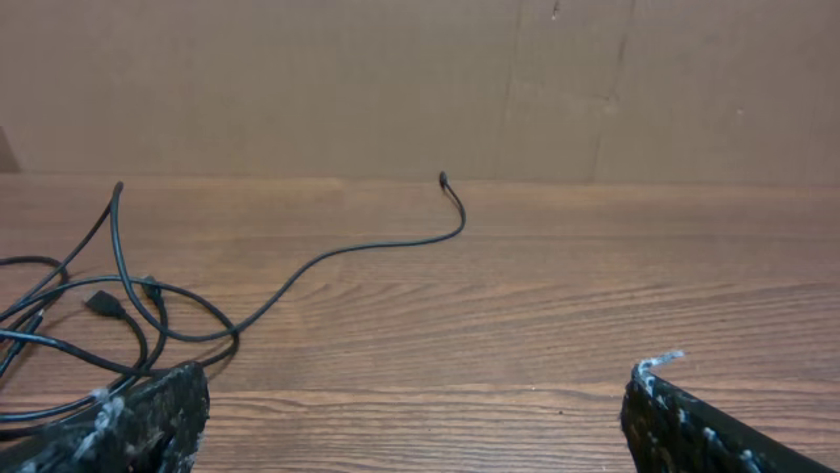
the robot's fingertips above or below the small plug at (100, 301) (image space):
below
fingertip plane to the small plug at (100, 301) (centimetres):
22.3
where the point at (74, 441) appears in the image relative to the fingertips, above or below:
below
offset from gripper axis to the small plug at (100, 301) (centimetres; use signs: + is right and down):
-27.0, 13.2
